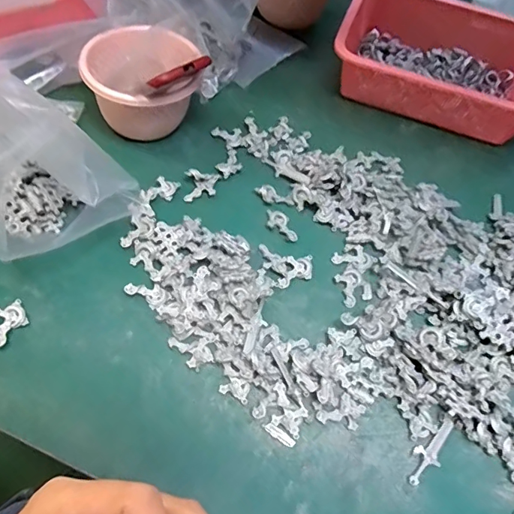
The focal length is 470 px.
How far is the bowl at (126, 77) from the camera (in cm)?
59.1
